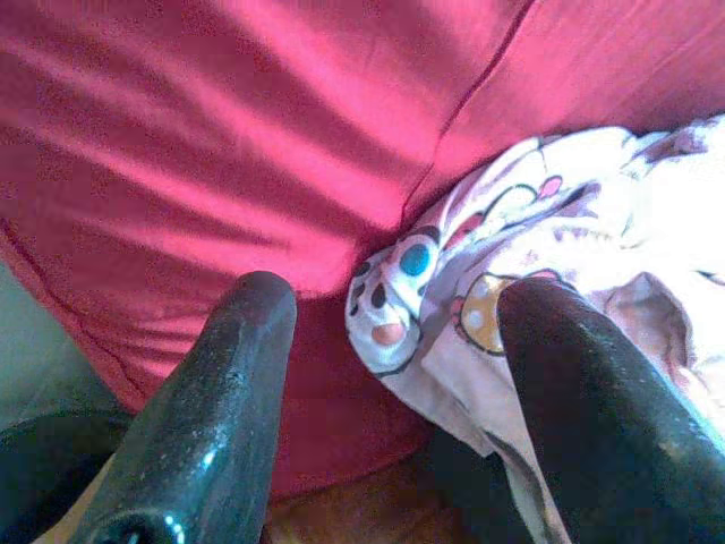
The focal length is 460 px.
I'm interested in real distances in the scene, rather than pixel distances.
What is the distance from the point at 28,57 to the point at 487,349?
32.8 centimetres

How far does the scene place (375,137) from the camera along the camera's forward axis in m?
0.26

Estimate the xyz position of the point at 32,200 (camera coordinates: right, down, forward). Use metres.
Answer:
(-0.149, -0.033, 0.206)

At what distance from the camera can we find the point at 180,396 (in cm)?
6.2

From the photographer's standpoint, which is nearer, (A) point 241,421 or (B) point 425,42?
(A) point 241,421

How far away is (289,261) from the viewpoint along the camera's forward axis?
1.091ft

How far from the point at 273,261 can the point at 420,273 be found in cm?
12.4

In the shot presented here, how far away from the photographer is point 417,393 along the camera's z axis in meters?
0.44

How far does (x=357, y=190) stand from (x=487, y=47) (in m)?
0.12

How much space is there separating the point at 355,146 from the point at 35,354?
439mm

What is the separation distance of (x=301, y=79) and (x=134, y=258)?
0.14 meters

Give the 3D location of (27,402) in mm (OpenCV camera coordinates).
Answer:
(-378, 148, 519)

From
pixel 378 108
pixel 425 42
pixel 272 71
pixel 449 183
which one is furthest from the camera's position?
pixel 449 183

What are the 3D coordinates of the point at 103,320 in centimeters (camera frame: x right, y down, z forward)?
(-17.6, 3.2, 31.3)

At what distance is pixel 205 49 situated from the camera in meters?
0.16

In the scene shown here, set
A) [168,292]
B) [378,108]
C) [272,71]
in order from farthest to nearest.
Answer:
[168,292], [378,108], [272,71]

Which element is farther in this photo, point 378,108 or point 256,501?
point 378,108

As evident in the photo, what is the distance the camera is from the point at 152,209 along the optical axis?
0.23 meters

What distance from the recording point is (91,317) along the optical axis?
0.31 m

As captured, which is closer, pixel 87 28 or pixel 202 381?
pixel 202 381

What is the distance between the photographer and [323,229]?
0.33 m

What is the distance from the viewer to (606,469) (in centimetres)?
6.4

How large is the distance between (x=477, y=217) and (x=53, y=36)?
1.027 feet
